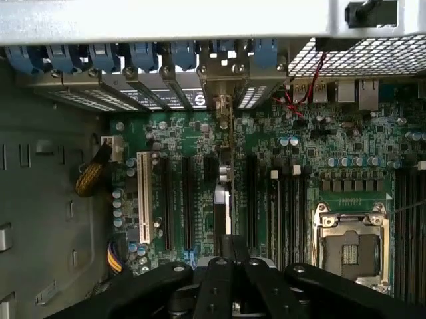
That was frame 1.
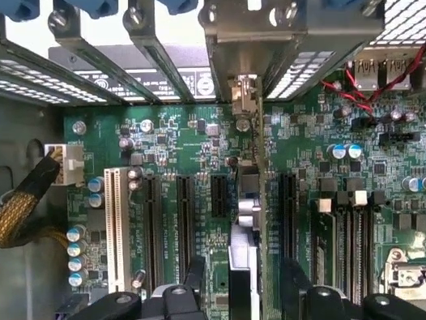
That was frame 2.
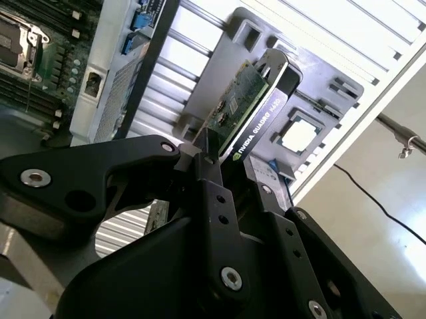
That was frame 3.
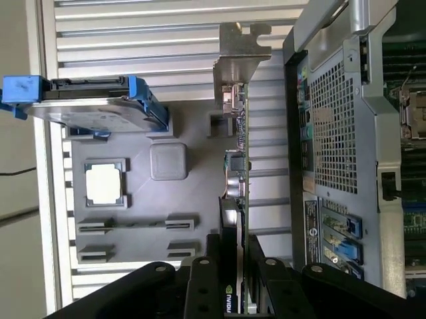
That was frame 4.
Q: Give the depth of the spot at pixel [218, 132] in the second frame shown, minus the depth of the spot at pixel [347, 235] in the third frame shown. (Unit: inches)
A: -60.8
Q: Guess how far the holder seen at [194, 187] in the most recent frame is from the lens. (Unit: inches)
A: 13.5
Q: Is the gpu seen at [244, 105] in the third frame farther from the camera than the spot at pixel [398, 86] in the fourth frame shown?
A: no
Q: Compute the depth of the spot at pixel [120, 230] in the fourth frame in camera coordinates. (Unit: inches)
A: 13.5
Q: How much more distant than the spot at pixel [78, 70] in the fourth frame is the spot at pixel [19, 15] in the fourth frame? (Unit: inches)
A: 31.9
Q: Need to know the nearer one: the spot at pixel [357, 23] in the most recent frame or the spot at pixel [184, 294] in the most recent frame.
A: spot at pixel [184, 294] in the most recent frame
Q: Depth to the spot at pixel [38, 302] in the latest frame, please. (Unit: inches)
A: 47.5
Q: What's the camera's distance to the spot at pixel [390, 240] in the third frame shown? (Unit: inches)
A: 69.6
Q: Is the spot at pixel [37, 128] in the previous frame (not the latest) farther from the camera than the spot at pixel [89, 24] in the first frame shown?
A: yes
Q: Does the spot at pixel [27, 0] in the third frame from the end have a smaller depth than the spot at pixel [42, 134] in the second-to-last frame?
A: yes
